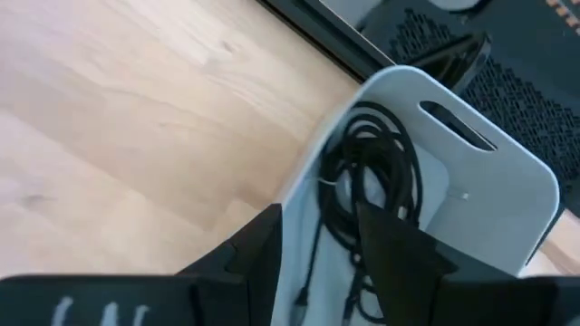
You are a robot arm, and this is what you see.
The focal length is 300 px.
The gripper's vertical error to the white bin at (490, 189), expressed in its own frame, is 2.9 cm down.
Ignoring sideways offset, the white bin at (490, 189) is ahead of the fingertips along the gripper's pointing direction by 8.1 cm.
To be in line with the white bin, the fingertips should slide 12.2 cm to the right.
